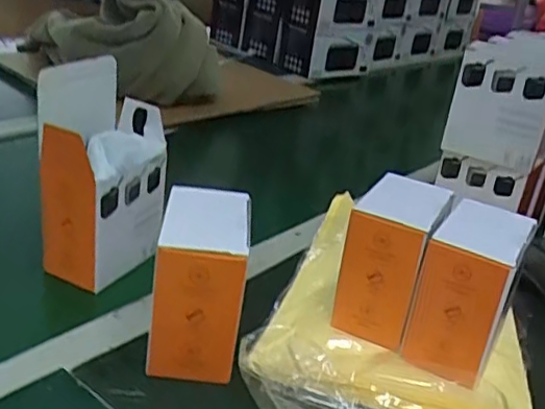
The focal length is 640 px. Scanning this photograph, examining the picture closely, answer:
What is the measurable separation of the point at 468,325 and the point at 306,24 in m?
0.910

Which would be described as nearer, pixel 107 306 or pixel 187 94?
pixel 107 306

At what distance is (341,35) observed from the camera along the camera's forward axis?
1.324 metres

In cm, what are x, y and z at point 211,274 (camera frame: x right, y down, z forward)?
(-4.2, 4.8, 43.4)

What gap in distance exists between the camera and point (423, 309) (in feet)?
1.576

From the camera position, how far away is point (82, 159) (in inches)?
20.32

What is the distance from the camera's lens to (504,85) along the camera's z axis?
66.0 cm

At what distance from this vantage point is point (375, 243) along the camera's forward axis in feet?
1.606

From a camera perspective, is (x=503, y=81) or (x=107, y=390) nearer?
(x=107, y=390)

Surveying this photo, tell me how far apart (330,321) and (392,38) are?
3.595 ft

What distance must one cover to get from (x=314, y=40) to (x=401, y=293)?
34.03 inches

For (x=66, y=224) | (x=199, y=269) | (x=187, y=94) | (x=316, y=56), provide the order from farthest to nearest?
(x=316, y=56) → (x=187, y=94) → (x=66, y=224) → (x=199, y=269)

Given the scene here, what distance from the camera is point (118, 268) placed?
22.44 inches

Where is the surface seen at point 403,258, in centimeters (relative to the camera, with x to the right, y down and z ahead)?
(9.9, 4.1, 48.2)

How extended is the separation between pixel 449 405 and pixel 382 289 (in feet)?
0.322

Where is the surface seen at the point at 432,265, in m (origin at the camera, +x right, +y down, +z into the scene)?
(0.117, 0.044, 0.462)

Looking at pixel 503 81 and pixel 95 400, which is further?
pixel 503 81

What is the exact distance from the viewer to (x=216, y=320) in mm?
453

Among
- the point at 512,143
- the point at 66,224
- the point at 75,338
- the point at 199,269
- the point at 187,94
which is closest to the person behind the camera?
the point at 199,269

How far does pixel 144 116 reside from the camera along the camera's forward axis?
1.920 feet

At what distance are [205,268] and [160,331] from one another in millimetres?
64

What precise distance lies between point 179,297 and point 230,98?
0.858 m

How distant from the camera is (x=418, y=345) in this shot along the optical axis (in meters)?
0.490
